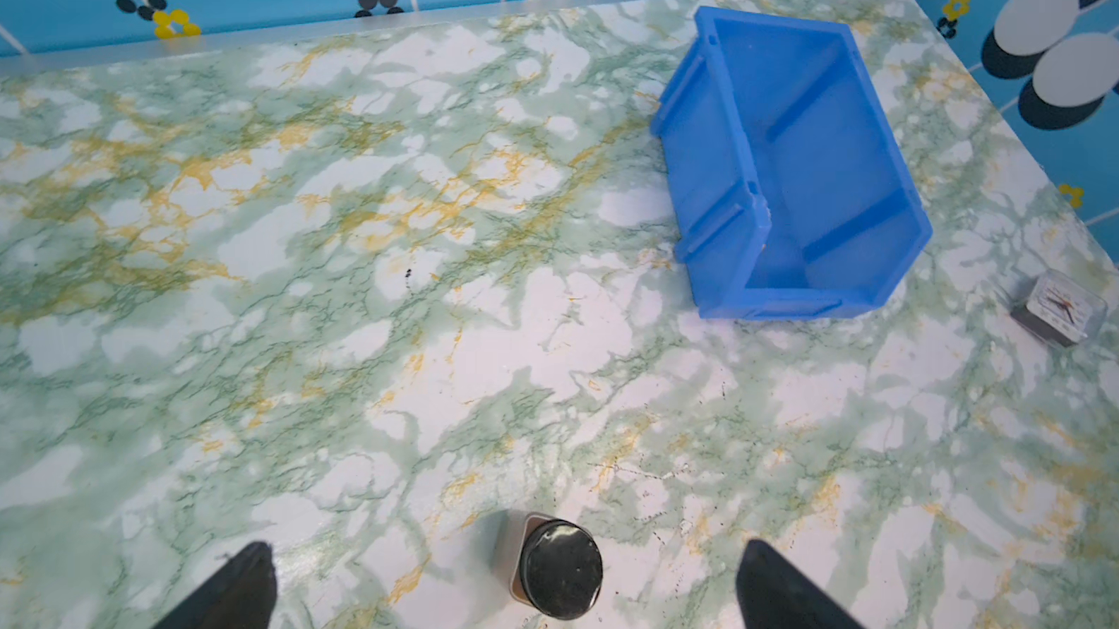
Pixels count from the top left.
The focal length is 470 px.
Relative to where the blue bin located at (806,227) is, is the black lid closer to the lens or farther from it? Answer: Closer
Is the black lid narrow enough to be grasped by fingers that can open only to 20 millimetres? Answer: No
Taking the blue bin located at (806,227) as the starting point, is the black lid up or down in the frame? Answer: Down
